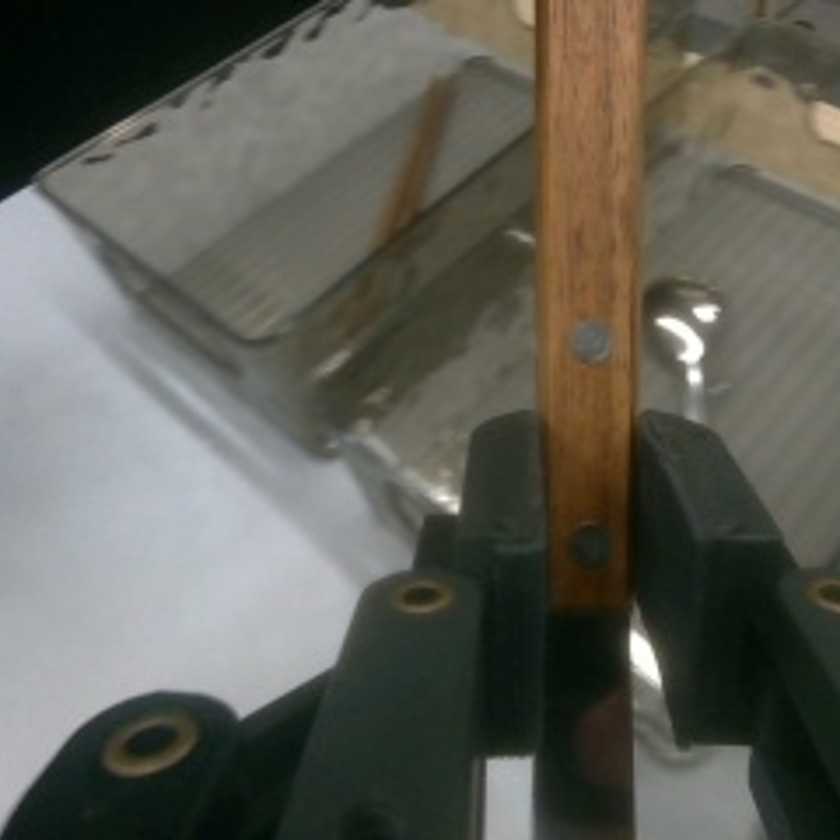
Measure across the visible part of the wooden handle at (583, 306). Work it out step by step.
Real span: about 1.1 cm
Endpoints: (540, 306), (635, 306)
Span in the image = 635 - 540 = 95 px
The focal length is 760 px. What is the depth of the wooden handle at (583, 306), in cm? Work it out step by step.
Distance = focal length * real span / span in the image = 760 * 1.1 / 95 = 8.8 cm
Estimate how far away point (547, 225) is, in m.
0.087
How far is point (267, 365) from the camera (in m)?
0.254
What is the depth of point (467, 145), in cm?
41.8
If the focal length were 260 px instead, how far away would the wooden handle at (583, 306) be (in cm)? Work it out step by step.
Distance = focal length * real span / span in the image = 260 * 1.1 / 95 = 3.0 cm
